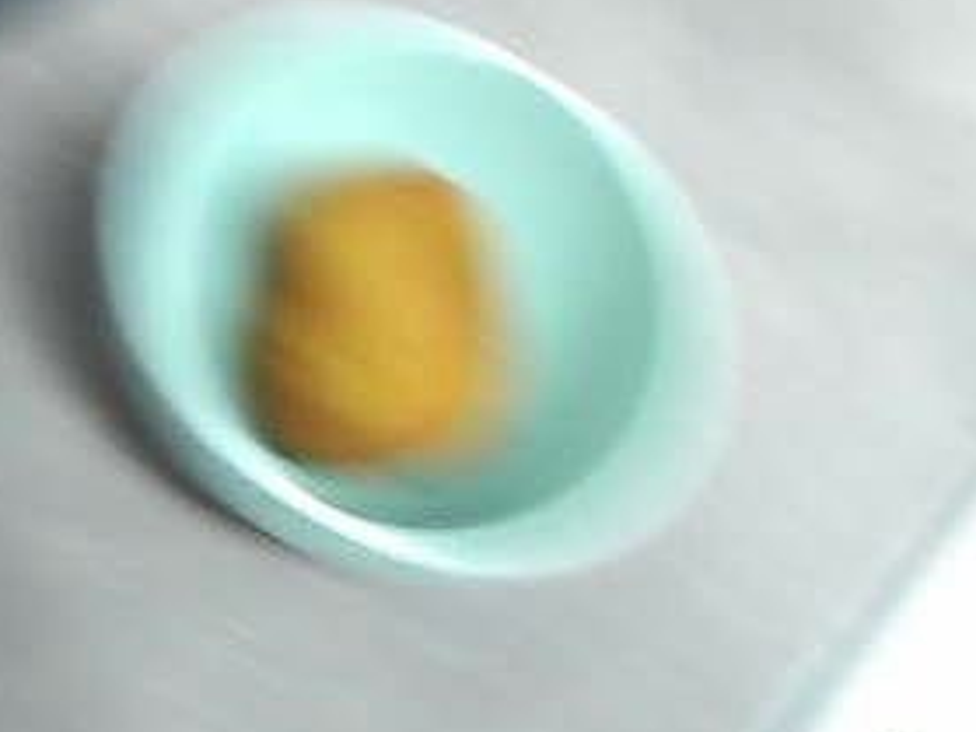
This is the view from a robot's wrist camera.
Operator: At what distance from the camera does the bowl appear (metres)? Leave out the unit.
Robot: 0.341
Operator: Please work out how wide the golden fruit is. (Unit: metres) Leave out the unit.
Robot: 0.050
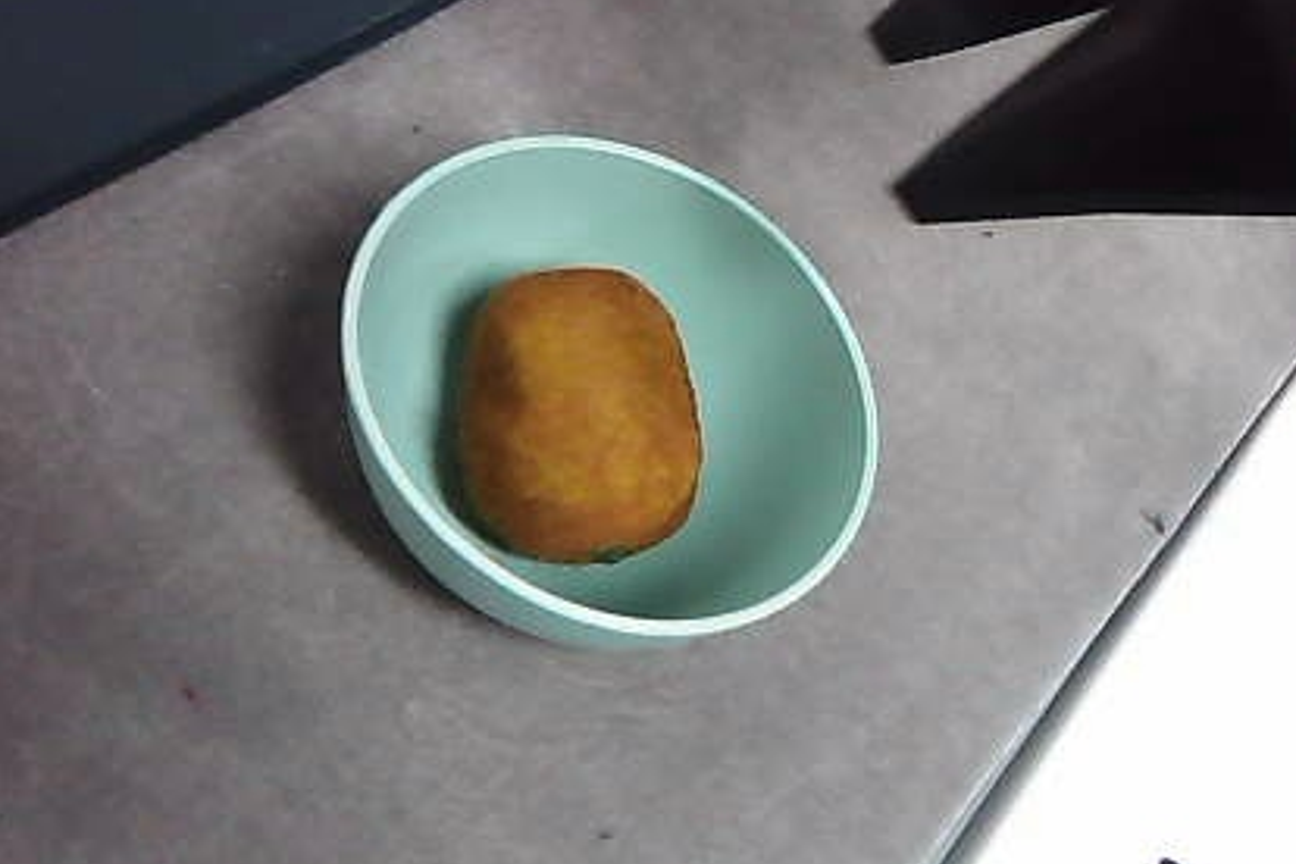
Operator: At what distance from the camera does the orange-brown fruit appear (metres)? Leave out the unit.
Robot: 0.309
Operator: Please work out how wide the orange-brown fruit is. (Unit: metres) Leave out the unit.
Robot: 0.054
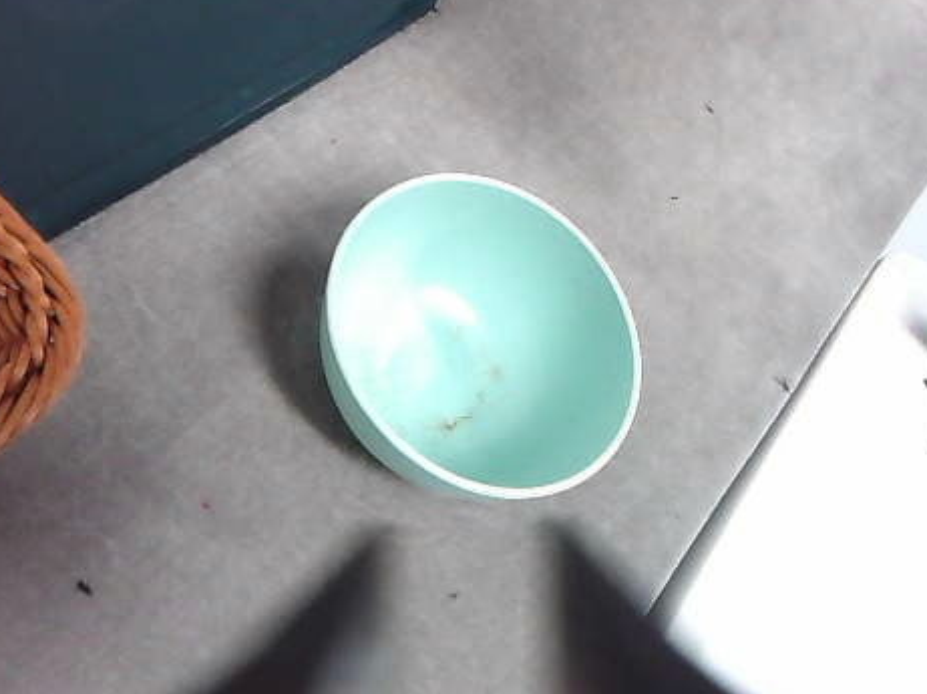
Operator: At what distance from the camera does the bowl appear (metres)? Leave out the unit.
Robot: 0.373
Operator: Please work out how wide the bowl is. (Unit: metres) Leave out the unit.
Robot: 0.118
